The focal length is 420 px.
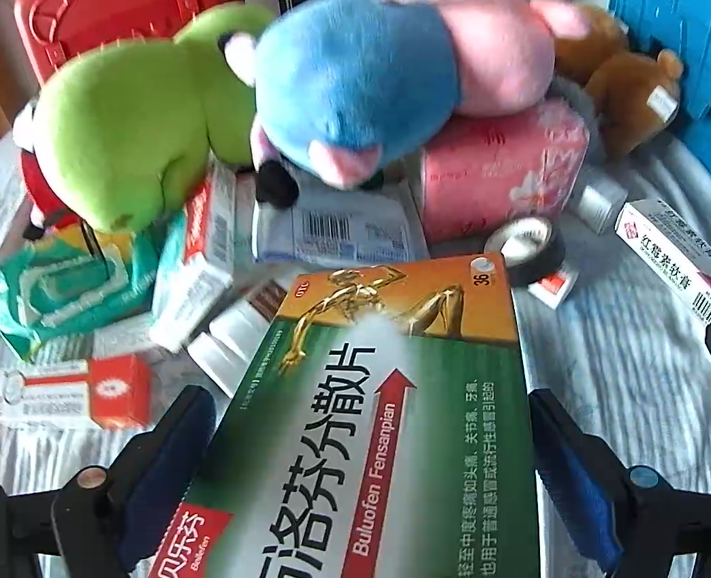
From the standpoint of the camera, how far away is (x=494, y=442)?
0.088 meters

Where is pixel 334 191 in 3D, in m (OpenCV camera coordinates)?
(-0.013, -0.060, 0.253)

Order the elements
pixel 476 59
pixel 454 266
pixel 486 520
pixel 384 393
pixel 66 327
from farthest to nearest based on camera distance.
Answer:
1. pixel 66 327
2. pixel 476 59
3. pixel 454 266
4. pixel 384 393
5. pixel 486 520

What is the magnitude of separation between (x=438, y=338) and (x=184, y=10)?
460 millimetres

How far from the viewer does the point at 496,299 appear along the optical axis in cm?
12.6

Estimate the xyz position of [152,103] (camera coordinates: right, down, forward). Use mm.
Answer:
(-129, -116, 223)

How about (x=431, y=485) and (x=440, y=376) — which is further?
(x=440, y=376)

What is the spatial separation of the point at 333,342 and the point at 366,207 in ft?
0.485

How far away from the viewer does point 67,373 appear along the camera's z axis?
0.792 ft

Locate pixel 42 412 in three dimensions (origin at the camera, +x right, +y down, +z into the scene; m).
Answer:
(-0.227, 0.091, 0.232)

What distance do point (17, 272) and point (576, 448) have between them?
36.6 cm

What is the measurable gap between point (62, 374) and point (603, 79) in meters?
0.515

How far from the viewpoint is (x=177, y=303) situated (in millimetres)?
246

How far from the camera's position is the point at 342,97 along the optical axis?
0.178 metres

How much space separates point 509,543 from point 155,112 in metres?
0.272

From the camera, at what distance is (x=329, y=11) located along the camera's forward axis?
17.6cm

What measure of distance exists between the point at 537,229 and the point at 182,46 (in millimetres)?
276

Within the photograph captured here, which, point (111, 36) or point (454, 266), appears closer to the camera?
point (454, 266)

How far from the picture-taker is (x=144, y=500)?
0.070m

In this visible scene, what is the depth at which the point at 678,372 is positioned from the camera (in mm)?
226

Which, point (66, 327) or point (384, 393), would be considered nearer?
point (384, 393)

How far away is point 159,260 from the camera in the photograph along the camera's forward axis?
281 mm

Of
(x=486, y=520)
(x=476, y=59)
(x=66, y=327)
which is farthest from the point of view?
(x=66, y=327)
